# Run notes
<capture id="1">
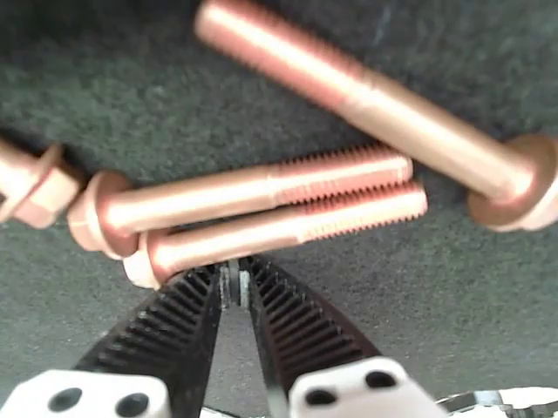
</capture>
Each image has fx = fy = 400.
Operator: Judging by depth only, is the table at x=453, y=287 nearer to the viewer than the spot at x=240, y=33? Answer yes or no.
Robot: No
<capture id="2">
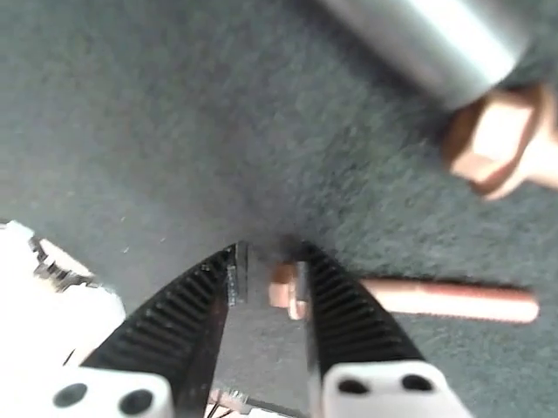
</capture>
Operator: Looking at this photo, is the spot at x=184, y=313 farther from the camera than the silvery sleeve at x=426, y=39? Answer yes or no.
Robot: Yes
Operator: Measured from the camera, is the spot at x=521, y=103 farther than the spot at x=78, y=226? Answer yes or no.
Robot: No
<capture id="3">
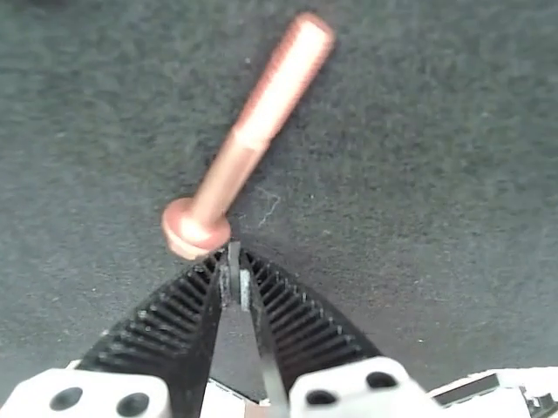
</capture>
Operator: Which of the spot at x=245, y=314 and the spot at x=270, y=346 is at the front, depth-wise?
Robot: The spot at x=270, y=346
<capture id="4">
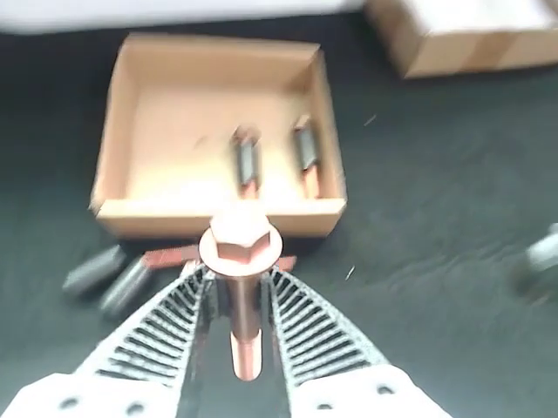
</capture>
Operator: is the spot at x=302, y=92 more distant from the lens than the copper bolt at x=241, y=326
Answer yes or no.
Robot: Yes
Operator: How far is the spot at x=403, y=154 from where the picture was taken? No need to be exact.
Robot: 32 cm
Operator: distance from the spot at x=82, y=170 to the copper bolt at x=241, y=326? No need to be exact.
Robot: 21 cm
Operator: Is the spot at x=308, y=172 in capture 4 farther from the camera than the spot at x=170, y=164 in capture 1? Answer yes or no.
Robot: Yes
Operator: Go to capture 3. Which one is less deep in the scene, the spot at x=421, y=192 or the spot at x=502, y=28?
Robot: The spot at x=502, y=28
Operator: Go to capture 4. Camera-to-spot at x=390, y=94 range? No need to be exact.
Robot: 35 cm
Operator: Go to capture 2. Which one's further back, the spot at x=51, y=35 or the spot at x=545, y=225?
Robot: The spot at x=51, y=35
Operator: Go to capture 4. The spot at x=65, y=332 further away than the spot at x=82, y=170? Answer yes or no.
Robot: No
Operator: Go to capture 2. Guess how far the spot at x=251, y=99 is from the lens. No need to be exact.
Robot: 10 cm
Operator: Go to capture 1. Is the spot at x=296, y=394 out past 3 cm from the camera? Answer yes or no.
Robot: Yes
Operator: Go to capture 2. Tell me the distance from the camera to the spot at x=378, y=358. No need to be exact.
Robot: 8 cm
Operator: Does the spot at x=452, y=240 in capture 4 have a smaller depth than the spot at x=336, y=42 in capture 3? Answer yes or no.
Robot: No
